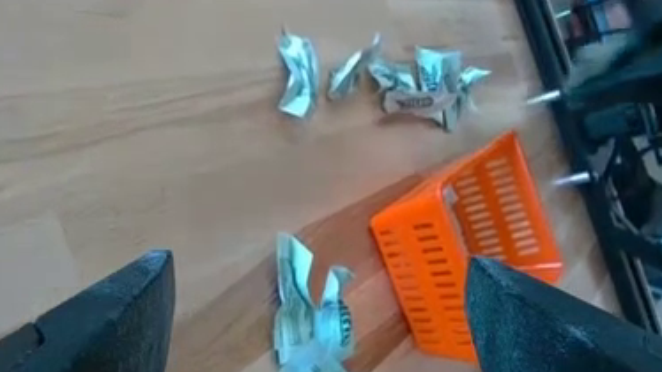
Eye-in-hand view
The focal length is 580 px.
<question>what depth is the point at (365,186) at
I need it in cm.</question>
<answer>Estimated at 36.1 centimetres.</answer>
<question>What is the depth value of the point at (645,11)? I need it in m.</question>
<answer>Its depth is about 0.405 metres.</answer>
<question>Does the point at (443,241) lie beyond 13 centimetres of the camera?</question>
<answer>Yes</answer>
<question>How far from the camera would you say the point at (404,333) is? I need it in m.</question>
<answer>Around 0.353 metres.</answer>
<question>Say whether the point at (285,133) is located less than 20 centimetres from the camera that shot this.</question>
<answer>No</answer>
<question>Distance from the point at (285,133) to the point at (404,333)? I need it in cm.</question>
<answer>roughly 14.3 centimetres</answer>
